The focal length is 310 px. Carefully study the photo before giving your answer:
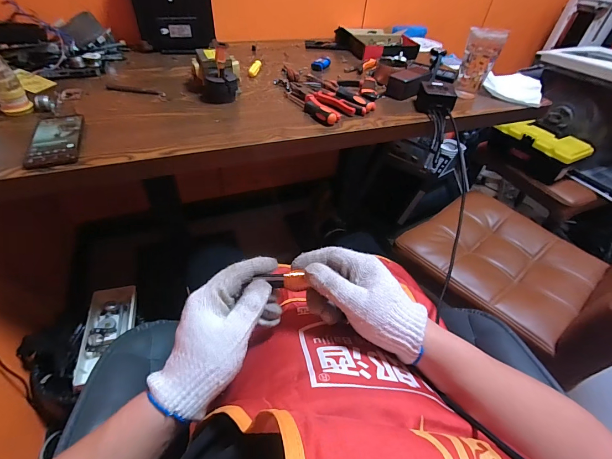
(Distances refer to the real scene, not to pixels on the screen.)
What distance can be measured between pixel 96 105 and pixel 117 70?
194mm

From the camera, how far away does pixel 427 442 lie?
0.656ft

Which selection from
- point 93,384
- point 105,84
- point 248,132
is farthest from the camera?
point 105,84

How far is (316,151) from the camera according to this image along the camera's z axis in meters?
1.19

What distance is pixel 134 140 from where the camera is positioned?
560 mm

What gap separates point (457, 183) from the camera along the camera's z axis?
4.427 feet

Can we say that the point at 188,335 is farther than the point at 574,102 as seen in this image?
No

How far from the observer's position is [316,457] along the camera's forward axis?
0.17 metres

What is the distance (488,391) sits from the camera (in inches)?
11.90

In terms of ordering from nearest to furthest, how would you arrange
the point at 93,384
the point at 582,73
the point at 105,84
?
the point at 93,384 < the point at 105,84 < the point at 582,73

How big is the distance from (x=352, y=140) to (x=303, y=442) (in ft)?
3.59

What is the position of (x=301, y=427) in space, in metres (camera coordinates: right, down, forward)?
(-0.002, 0.118, 0.187)

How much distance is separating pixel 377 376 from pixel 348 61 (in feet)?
3.00

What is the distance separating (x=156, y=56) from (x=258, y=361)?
0.89m

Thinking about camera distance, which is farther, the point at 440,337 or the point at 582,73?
the point at 582,73

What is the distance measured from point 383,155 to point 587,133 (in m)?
0.66

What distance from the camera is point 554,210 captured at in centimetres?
108.0

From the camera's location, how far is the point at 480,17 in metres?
1.31

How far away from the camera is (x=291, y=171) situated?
4.056 feet

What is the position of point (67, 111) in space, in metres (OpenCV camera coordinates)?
(-0.457, -0.225, 0.600)

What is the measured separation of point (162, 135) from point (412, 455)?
602 mm

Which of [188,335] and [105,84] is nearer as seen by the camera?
[188,335]

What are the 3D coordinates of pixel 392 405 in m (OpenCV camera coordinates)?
(0.071, 0.145, 0.257)
